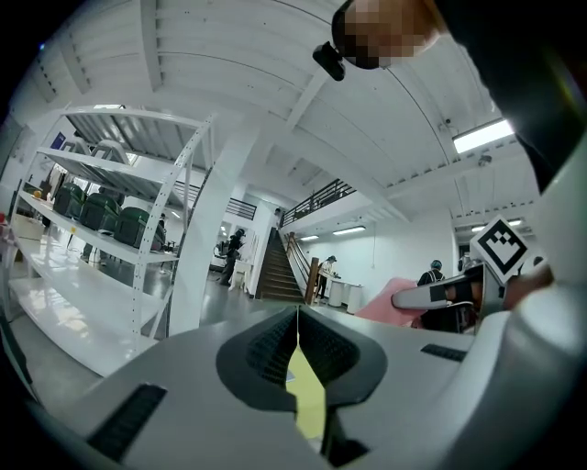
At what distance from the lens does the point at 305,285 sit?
3.988 meters

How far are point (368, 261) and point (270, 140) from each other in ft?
11.591

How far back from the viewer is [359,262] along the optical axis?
3.702 m

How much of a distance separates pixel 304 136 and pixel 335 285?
11.609 feet

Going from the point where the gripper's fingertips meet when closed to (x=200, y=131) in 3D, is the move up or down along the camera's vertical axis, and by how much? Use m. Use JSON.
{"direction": "up", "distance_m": 0.690}

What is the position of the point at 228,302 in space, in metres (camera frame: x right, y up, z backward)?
(-1.212, -1.168, -2.218)

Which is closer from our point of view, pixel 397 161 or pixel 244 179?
pixel 397 161

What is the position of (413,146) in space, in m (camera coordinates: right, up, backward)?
(1.509, 1.181, -1.271)

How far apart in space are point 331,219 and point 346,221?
484mm

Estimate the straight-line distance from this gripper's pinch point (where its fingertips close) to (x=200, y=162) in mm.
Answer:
1450

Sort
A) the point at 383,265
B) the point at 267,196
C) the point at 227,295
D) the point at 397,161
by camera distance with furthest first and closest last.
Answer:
the point at 267,196, the point at 383,265, the point at 227,295, the point at 397,161

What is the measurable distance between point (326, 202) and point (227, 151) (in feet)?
12.058

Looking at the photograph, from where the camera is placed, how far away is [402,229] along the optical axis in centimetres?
286.4

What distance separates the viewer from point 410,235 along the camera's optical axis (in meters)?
2.650

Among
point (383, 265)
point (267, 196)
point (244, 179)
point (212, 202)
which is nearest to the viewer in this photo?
point (212, 202)

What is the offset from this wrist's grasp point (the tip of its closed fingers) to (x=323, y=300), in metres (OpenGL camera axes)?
(0.791, -1.806, -3.731)

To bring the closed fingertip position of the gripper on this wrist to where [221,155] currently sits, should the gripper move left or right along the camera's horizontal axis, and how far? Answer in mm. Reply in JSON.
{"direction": "left", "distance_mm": 695}

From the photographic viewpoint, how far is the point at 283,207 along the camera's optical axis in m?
8.126

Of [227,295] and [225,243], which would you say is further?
[225,243]

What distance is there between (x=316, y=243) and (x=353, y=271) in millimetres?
2156

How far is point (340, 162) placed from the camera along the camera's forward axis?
178.6 centimetres

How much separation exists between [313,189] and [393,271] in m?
5.890

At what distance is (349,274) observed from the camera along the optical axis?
12.613ft

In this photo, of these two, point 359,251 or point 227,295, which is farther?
point 359,251

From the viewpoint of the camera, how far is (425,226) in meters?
2.376

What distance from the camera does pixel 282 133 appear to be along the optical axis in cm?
146.0

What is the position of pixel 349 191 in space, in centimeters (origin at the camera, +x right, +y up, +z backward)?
(154.9, 133.9, -373.6)
